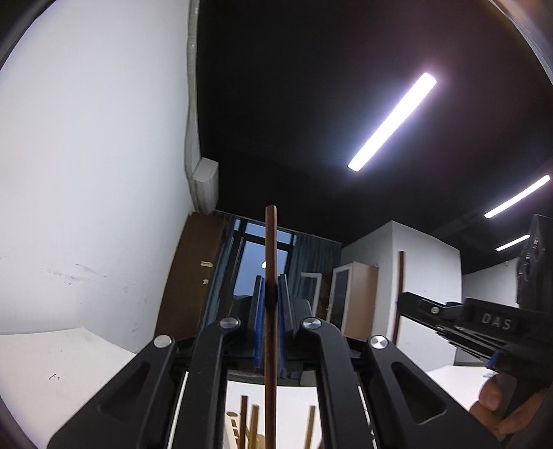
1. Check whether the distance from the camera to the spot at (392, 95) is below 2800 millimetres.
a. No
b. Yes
b
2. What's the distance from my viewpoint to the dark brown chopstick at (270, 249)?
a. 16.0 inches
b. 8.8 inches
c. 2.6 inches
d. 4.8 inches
d
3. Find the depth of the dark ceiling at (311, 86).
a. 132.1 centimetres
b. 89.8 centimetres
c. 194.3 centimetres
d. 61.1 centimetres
a
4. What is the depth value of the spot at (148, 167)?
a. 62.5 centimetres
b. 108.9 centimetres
b
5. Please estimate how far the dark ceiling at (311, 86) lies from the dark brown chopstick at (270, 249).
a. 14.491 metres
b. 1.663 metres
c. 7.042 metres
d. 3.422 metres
b
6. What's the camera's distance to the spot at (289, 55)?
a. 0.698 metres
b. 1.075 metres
b
